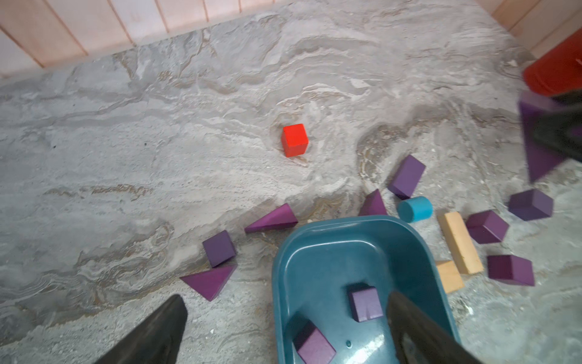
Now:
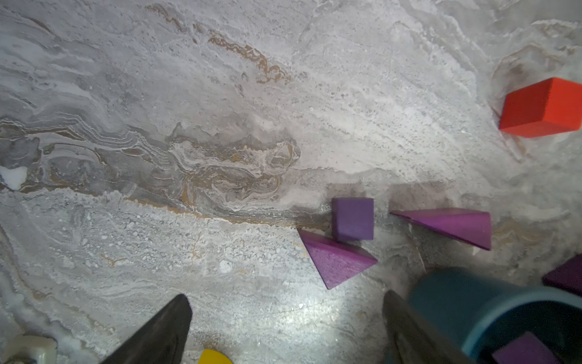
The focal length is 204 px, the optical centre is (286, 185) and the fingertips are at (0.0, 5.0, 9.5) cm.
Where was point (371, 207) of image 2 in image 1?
[227, 235]
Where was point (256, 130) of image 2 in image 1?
[139, 229]
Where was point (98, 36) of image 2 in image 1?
[9, 226]
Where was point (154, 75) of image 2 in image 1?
[56, 230]
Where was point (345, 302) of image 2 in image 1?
[243, 309]
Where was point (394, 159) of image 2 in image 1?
[235, 201]
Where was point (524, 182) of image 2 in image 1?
[315, 175]
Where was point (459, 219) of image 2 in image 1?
[273, 213]
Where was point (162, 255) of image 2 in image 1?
[87, 357]
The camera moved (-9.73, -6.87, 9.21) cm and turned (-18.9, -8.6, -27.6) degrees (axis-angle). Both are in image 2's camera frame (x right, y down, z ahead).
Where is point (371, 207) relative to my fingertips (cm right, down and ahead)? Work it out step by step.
Match in image 1: (227, 235)
Lens distortion: small
With the camera's turn undone = (227, 235) rotated by (18.9, 8.6, 27.6) degrees = (258, 144)
Parallax in x = 258 - 371 = -113 px
Pixels from centre = 258 - 286 = -28 px
Depth = (focal length * move right - pixels from centre * move ahead) / parallax = (204 * (-9.73) - (-28) * 9.21) / (-113) = (-1984.92 - (-257.88)) / (-113) = -1727.04 / (-113) = 15.3 cm
Right of the camera = (x - centre x) * depth / focal length = (371 - 286) * 15.3 / 204 = 6.4 cm
Down from the camera = (y - centre y) * depth / focal length = (207 - 185) * 15.3 / 204 = 1.7 cm
Offset = (right, down, depth) - fingertips = (6.4, 1.7, 15.3) - (0.0, 5.0, 9.5) = (6.4, -3.3, 5.8) cm
Between the fingers? no
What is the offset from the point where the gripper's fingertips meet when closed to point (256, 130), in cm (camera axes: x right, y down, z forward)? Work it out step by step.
Match in image 1: (139, 229)
Lens distortion: small
With the camera's turn undone = (139, 229) rotated by (18.9, 8.6, 27.6) degrees = (188, 100)
Parallax in x = 188 - 256 = -68 px
Pixels from centre = 188 - 286 = -98 px
Depth = (focal length * move right - pixels from centre * move ahead) / parallax = (204 * (-9.73) - (-98) * 9.21) / (-68) = (-1984.92 - (-902.58)) / (-68) = -1082.34 / (-68) = 15.9 cm
Right of the camera ~ -2.3 cm
Down from the camera ~ -4.0 cm
Offset = (right, down, depth) - fingertips = (-2.3, -4.0, 15.9) - (0.0, 5.0, 9.5) = (-2.3, -9.0, 6.4) cm
Between the fingers? no
